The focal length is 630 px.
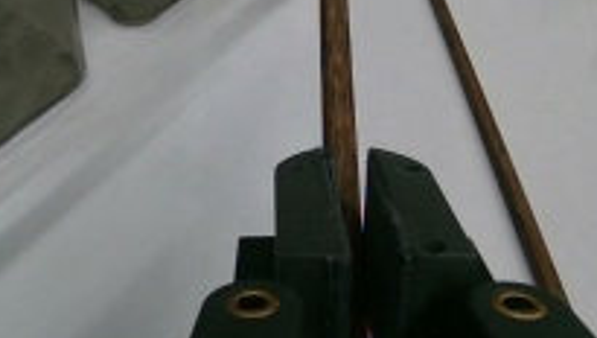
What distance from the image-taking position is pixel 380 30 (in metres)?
0.25

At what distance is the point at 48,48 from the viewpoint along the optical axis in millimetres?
186

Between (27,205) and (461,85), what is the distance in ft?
0.51

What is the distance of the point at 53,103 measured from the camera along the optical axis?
7.99 inches

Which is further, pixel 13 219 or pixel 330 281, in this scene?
pixel 13 219

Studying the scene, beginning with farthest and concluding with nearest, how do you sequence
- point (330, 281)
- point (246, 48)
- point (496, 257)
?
point (246, 48) > point (496, 257) > point (330, 281)

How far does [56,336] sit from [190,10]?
0.13 m

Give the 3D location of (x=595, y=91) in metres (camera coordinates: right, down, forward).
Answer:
(0.117, -0.030, 0.249)

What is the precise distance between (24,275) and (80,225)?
2.0cm

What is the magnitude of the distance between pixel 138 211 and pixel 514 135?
13.5 cm

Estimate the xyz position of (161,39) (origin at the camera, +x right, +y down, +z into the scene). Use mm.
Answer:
(-50, -47, 228)

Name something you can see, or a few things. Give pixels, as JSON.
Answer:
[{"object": "brown chopstick", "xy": [336, 77]}]

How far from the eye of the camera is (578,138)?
23.4 centimetres

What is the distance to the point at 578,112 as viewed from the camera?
24.1 cm

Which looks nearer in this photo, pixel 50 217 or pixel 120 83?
pixel 50 217

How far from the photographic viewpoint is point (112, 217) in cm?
18.6

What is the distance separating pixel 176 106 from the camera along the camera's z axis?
21.2 cm

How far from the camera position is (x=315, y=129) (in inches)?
8.54
